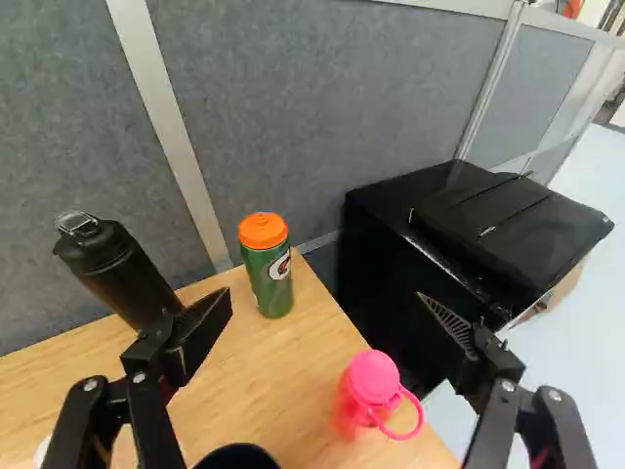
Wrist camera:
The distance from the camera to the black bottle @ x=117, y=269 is 27.2 cm.
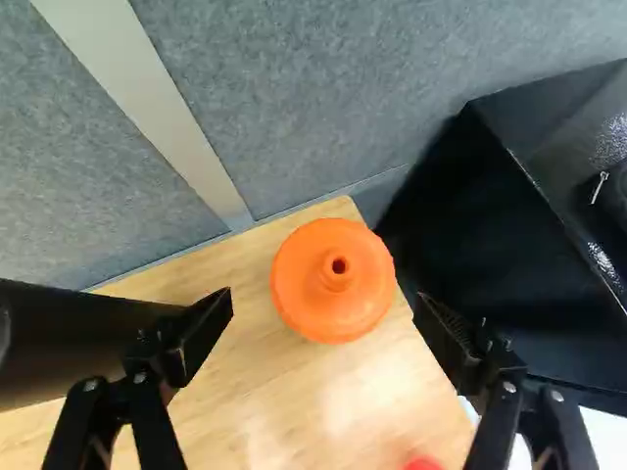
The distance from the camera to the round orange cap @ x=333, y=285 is 10.8 cm.
